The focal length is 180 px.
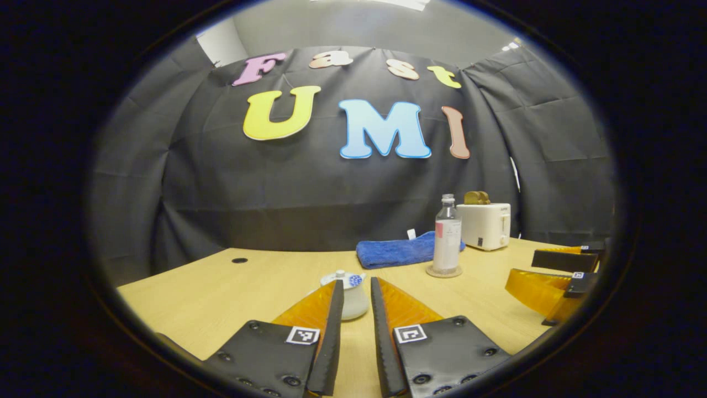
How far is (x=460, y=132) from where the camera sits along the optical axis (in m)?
0.70

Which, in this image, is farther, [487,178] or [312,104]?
[487,178]

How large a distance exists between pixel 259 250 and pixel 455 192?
34.75 inches

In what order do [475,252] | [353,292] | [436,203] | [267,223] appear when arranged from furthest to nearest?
[436,203]
[267,223]
[475,252]
[353,292]

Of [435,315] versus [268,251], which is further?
[268,251]

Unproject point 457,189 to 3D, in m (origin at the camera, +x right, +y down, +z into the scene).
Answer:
(0.464, -0.072, 0.697)

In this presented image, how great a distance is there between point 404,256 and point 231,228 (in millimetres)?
664

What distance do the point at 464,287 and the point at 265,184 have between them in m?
0.72

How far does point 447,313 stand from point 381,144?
0.66m

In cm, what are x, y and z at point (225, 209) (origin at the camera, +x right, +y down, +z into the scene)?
(-52.6, 2.5, 58.3)

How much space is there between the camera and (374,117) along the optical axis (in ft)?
2.20

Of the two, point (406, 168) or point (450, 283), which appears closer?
point (450, 283)

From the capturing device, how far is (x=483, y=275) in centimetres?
30.0

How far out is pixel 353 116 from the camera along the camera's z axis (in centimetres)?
66.4

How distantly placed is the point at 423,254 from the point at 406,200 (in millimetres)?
264

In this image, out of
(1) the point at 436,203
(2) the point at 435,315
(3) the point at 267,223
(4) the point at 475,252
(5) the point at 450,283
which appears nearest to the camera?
(2) the point at 435,315

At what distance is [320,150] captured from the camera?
0.65m

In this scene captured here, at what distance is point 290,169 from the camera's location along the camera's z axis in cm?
63.0

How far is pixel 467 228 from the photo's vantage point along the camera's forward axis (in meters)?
0.57

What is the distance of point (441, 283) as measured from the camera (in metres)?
0.31

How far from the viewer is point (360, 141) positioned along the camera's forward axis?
662 millimetres

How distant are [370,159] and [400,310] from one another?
0.64 meters

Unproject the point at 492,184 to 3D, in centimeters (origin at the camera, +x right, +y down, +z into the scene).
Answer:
(73.6, -11.8, 72.3)
